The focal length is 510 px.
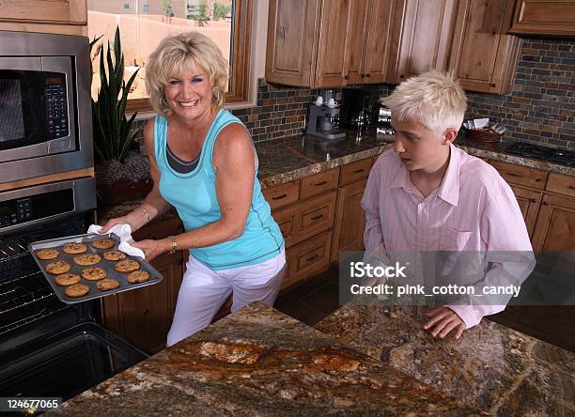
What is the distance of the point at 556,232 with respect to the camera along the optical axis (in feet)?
11.9

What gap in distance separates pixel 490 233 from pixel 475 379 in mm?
535

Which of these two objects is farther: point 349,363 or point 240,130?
point 240,130

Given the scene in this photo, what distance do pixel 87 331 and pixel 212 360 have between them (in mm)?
821

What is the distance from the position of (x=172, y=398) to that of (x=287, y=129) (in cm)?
309

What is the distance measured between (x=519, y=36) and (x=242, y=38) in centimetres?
214

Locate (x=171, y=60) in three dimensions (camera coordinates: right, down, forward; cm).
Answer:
(-35, -45, 153)

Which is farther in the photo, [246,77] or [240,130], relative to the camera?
[246,77]

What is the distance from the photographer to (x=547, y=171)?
354 centimetres

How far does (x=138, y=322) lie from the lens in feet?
7.46

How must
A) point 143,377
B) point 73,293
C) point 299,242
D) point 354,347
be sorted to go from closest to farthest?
point 143,377, point 354,347, point 73,293, point 299,242

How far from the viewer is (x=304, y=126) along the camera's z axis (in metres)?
3.94

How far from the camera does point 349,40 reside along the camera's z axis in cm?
353

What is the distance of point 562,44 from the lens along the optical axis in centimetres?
386

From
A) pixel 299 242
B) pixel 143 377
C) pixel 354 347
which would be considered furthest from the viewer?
pixel 299 242

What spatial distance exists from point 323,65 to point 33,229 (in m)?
2.30

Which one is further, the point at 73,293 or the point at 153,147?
the point at 153,147

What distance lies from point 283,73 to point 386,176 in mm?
1941

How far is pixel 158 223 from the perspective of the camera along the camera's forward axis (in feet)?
7.23

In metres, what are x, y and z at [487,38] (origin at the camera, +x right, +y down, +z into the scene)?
(1.52, -1.30, 3.85)

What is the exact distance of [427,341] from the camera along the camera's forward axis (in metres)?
1.17

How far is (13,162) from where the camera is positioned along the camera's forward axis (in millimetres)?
1430

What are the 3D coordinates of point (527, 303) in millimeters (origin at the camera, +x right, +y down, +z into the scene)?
(1643, 653, 3467)
